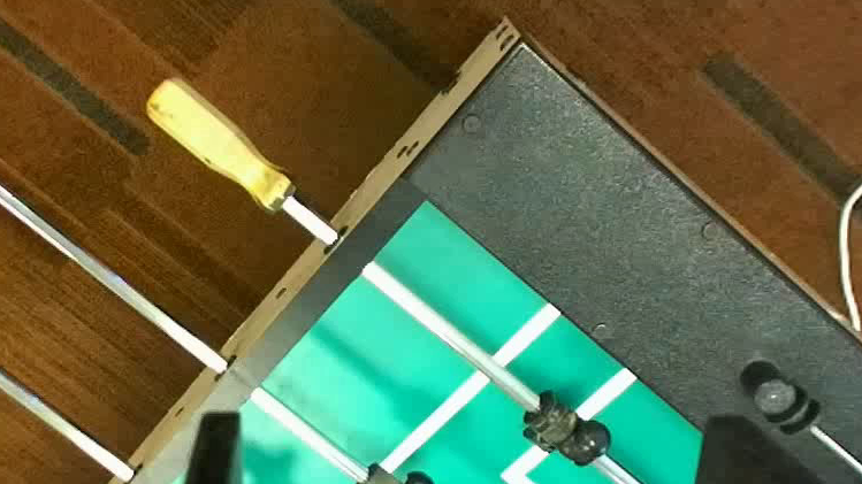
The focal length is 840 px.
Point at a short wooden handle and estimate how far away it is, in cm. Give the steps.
Pixel: (218, 147)
Opposite edges: (156, 90), (284, 200)
Size in the image = sqrt((284 - 156)^2 + (200 - 90)^2) = 169 px
Physical size: about 12.3 cm
Distance from the camera = focal length * physical size / size in the image = 840 * 12.3 / 169 = 61.1 cm
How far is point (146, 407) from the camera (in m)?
1.741
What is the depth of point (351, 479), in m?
0.823
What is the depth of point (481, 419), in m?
0.758
